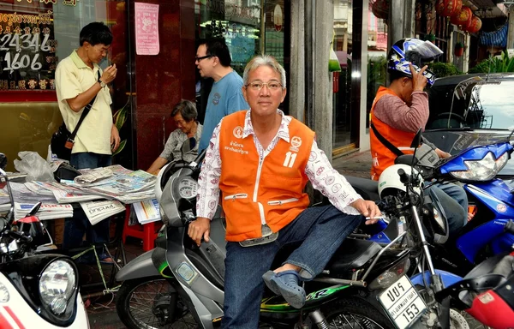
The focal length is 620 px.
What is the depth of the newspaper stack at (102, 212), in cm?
434.8
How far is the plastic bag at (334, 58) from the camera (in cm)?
730.9
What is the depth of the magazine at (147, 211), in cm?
461.7
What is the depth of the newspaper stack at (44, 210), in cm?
417.6
